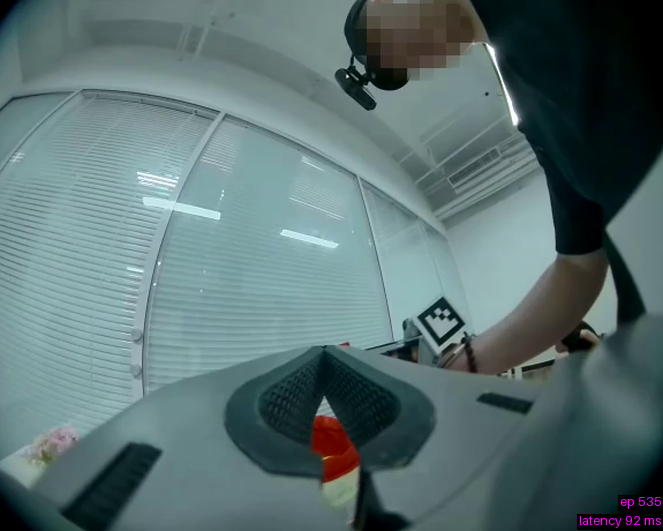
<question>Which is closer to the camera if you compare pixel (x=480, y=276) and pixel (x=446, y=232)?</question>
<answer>Pixel (x=480, y=276) is closer to the camera.</answer>
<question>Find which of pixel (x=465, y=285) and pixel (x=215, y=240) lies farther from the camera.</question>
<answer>I'd go with pixel (x=465, y=285).</answer>
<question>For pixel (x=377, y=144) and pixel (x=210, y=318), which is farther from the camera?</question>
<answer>Pixel (x=377, y=144) is more distant.</answer>
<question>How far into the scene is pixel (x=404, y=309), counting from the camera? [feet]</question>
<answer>The depth is 3.7 feet.</answer>
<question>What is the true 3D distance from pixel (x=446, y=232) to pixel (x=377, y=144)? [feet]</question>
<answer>~6.4 feet</answer>
